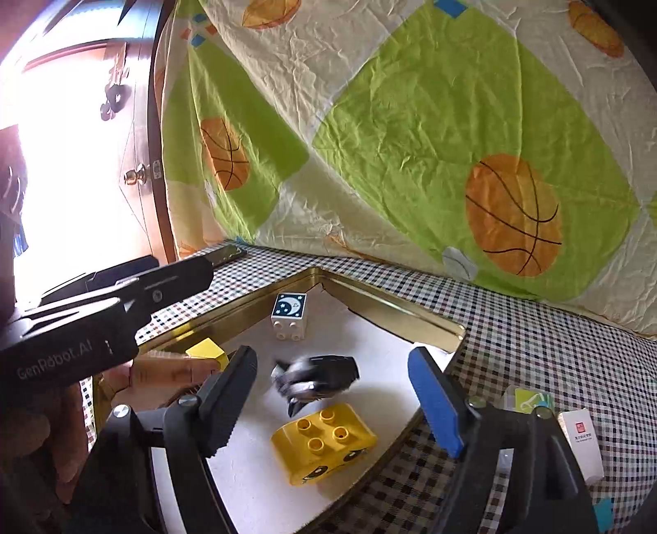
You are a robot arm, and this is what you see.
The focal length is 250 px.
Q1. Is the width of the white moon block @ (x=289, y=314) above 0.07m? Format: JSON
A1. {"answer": false}

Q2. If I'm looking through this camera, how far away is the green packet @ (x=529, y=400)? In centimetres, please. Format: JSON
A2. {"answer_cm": 14.5}

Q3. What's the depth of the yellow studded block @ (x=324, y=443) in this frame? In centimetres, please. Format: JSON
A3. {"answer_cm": 11.9}

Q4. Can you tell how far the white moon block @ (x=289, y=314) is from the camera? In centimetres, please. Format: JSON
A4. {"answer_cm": 24.6}

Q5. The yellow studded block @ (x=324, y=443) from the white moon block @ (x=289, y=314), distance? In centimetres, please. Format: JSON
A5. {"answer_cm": 14.4}

